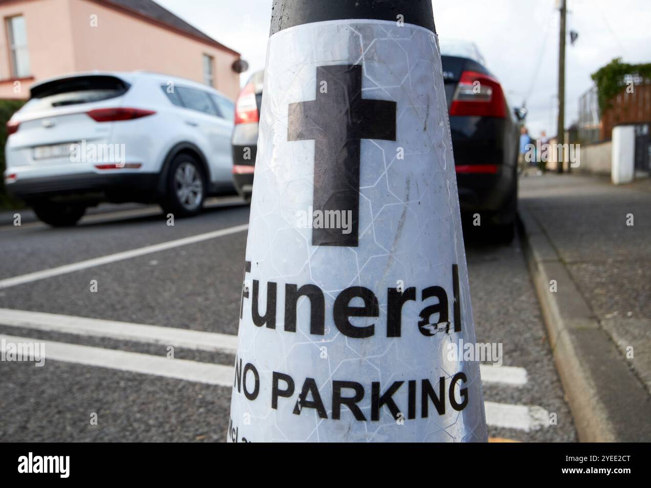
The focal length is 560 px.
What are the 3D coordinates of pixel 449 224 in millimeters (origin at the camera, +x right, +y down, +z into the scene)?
(236, -38, 1072)

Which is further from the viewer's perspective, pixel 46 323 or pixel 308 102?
pixel 46 323

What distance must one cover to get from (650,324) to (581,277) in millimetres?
914

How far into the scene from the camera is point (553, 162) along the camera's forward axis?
3007 cm

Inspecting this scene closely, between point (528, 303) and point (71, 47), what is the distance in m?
18.3

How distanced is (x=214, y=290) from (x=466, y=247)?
7.48 feet

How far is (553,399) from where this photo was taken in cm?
215

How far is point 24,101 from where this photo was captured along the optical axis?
12485 millimetres

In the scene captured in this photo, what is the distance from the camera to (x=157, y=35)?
835 inches

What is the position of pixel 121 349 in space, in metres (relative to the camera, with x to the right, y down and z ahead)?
(-1.00, 0.52, 2.74)

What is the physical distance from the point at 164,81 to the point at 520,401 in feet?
22.0

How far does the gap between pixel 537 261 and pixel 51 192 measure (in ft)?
18.7

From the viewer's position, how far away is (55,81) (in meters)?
6.96

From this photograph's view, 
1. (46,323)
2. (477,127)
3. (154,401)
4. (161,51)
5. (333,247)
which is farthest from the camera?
(161,51)

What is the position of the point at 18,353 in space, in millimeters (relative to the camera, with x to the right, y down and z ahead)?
(-1492, 532, 2723)

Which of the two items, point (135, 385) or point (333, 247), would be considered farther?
point (135, 385)

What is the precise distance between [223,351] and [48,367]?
0.79 m

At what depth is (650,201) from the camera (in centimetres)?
726

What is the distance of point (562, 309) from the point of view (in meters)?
2.80

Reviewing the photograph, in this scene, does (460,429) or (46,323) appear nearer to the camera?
(460,429)

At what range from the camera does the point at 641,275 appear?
11.2 ft

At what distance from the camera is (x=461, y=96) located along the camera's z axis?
3.89m

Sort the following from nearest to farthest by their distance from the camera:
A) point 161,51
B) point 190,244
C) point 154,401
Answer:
point 154,401 < point 190,244 < point 161,51
